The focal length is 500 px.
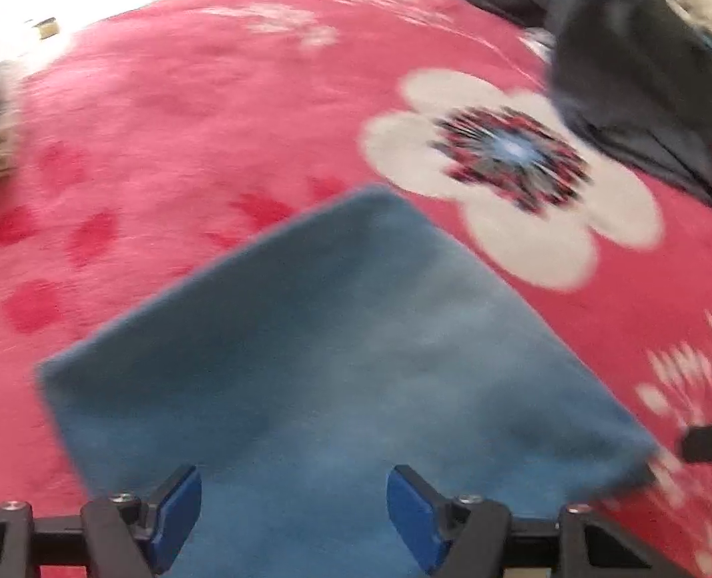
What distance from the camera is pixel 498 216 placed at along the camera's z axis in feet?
1.132

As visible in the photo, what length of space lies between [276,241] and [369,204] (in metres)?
0.068

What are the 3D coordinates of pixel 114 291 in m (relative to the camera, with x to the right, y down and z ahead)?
(-0.155, -0.002, 0.298)

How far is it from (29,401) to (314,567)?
0.201m

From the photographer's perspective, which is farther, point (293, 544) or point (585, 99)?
point (585, 99)

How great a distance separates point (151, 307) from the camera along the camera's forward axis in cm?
21.7

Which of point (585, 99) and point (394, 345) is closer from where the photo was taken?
point (394, 345)

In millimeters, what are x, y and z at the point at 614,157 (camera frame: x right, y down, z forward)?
(236, -126, 404)

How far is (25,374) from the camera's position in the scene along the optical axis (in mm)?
257

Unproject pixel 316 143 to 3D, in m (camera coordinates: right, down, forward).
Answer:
(-0.029, -0.117, 0.388)

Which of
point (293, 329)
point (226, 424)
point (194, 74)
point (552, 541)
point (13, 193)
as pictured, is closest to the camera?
point (552, 541)

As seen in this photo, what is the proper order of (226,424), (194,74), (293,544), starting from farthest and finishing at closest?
(194,74) > (226,424) > (293,544)

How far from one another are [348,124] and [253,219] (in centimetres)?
12.8

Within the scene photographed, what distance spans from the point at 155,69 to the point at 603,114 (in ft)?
1.491

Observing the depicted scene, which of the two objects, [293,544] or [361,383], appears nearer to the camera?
[293,544]

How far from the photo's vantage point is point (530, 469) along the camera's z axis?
0.674 ft

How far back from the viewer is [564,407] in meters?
0.227

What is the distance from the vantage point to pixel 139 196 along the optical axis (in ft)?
1.152

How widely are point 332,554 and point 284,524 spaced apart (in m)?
0.023

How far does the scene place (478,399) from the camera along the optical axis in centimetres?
22.8

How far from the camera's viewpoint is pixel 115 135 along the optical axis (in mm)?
397

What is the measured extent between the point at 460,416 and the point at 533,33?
538 mm

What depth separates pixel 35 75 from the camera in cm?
46.8
